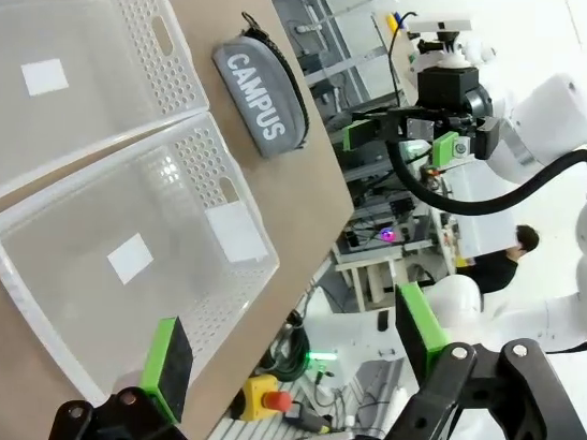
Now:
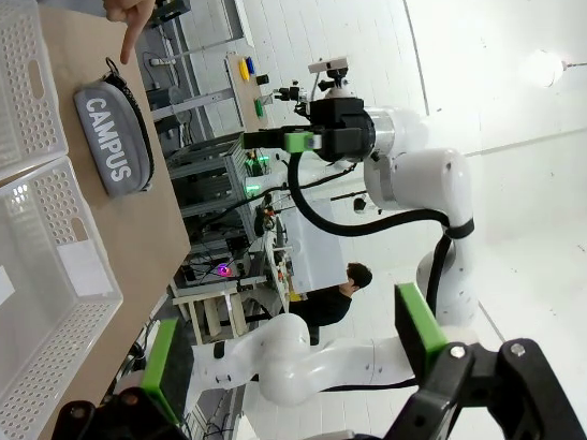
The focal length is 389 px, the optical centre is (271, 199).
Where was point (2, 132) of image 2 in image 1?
[134, 95]
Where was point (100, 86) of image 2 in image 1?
[240, 41]
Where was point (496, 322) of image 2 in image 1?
out of view
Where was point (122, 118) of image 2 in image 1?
[270, 73]
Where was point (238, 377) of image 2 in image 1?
[401, 348]
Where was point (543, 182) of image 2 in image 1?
out of view
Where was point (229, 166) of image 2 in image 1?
hidden
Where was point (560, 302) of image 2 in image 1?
out of view
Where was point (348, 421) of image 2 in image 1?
hidden
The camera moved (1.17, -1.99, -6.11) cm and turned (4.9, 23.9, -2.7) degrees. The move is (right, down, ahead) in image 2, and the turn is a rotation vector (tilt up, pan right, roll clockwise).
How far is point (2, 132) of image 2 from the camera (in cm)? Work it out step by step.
In image 1: (134, 95)
Lens distortion: too large to triangulate
Depth ~ 42.4 cm
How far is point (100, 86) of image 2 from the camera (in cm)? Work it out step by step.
In image 1: (240, 41)
Lens distortion: too large to triangulate
Depth ~ 59.2 cm
